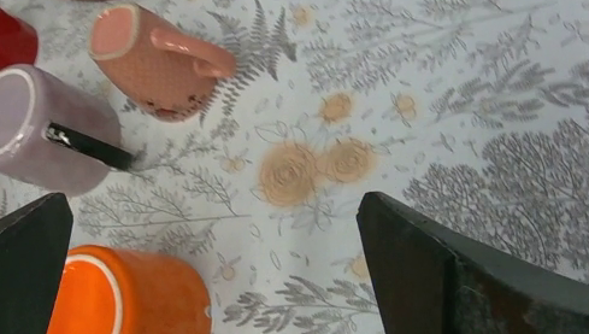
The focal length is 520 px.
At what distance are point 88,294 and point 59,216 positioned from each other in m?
0.174

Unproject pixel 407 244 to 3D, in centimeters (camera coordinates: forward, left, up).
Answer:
(12.0, -2.4, -1.7)

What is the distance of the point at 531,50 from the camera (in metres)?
0.328

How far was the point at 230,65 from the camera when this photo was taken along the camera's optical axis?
1.190 ft

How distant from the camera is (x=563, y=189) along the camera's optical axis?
0.994 feet

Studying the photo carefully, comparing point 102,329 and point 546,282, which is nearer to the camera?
point 546,282

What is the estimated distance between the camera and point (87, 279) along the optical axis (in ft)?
0.950

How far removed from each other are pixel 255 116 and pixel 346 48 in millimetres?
79

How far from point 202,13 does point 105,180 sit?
16.0 cm

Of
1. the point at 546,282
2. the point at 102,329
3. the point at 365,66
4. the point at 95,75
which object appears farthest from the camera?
the point at 95,75

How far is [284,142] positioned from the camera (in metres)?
0.366

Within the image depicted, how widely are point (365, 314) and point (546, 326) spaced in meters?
0.255

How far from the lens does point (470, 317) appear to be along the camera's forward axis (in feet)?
0.302

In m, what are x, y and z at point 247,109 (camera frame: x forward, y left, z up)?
(0.384, 0.036, 0.043)

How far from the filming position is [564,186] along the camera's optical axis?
0.994 feet

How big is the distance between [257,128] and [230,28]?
9.2 cm

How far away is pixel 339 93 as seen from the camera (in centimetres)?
36.3

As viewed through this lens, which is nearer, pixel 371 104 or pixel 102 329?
pixel 102 329

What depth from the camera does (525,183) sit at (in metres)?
0.310

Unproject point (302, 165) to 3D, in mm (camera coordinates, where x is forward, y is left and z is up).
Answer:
(357, -4, 1)

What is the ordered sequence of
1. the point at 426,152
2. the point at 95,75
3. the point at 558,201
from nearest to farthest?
the point at 558,201 < the point at 426,152 < the point at 95,75

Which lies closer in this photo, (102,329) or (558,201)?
(102,329)

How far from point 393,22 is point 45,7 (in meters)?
0.359
